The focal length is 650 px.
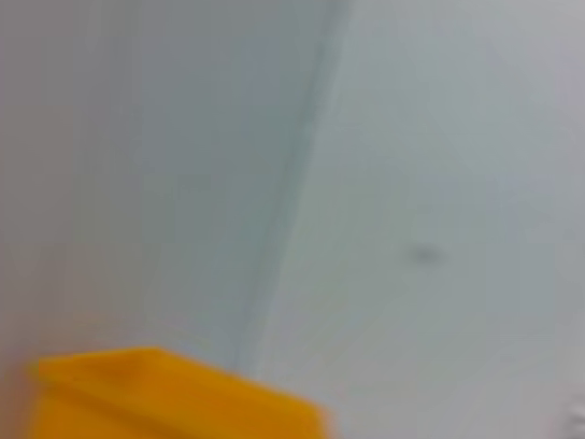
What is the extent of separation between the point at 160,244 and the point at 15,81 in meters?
0.23

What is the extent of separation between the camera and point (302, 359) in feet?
2.94

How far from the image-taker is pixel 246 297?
0.80 meters

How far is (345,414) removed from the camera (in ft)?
2.85

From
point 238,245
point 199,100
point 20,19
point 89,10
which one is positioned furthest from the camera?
point 238,245

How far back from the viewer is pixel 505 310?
810 mm

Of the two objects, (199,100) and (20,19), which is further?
(199,100)

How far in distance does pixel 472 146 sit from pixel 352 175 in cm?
15.8

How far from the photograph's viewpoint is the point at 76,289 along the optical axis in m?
0.53

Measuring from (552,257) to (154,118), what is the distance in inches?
19.92

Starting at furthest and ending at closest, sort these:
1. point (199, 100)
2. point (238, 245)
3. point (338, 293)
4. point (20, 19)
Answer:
point (338, 293) > point (238, 245) > point (199, 100) > point (20, 19)

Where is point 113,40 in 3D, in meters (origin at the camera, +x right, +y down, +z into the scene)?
(-0.134, -0.134, 0.492)

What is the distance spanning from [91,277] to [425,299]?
45.8cm

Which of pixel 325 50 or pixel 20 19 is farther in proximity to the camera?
pixel 325 50

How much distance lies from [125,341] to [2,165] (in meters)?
0.23

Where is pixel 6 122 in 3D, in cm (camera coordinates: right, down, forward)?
(-18.6, -6.3, 42.5)

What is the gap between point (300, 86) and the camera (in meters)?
0.79

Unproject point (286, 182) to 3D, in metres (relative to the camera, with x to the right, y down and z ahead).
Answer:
(-0.007, -0.046, 0.818)

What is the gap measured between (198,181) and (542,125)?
0.43 meters

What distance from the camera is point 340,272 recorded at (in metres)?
0.88

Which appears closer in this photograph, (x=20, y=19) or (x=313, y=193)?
(x=20, y=19)

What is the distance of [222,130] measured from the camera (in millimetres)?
656

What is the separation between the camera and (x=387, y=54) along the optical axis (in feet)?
2.89
